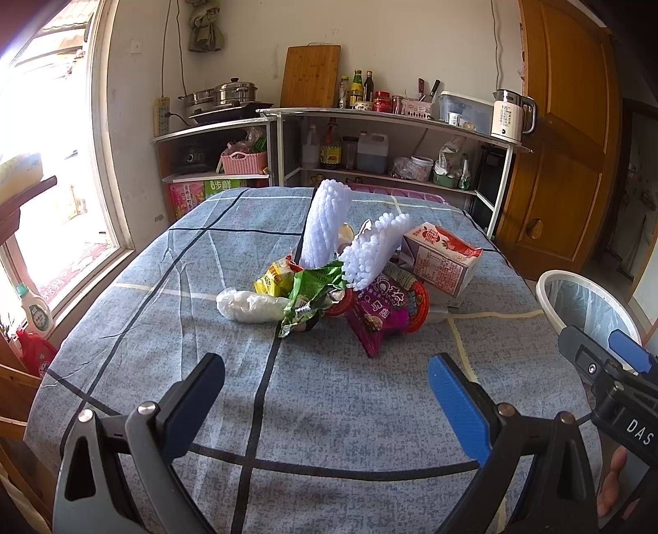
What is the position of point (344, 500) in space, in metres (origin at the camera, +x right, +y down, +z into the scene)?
(0.011, 0.125, 0.105)

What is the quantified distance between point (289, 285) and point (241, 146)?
102.8 cm

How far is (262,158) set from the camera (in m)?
0.975

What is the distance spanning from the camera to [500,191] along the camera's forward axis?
847 millimetres

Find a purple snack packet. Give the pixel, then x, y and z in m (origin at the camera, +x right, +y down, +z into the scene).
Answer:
[380, 311], at (0.045, 0.024, 0.204)

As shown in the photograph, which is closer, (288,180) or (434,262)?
(434,262)

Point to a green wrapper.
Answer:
[312, 297]

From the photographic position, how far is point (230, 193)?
1.691 feet

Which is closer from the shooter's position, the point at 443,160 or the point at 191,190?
the point at 443,160

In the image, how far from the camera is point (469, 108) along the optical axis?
84.3cm

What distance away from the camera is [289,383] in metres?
0.173

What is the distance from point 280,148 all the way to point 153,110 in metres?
0.768

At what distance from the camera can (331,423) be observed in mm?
148

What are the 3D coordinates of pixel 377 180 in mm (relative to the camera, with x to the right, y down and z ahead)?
(277, -538, 1245)

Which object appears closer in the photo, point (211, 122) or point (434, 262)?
point (434, 262)

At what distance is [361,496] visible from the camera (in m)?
0.107

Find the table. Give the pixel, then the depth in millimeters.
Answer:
[123, 311], 214 millimeters

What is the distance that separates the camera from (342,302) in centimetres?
21.7

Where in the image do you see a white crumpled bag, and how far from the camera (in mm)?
(249, 306), 210 mm

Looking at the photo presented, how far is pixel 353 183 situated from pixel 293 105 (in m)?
0.561

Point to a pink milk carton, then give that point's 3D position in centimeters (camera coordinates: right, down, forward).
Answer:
[444, 258], at (10.2, -2.1, 19.9)

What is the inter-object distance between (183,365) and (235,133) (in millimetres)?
1224
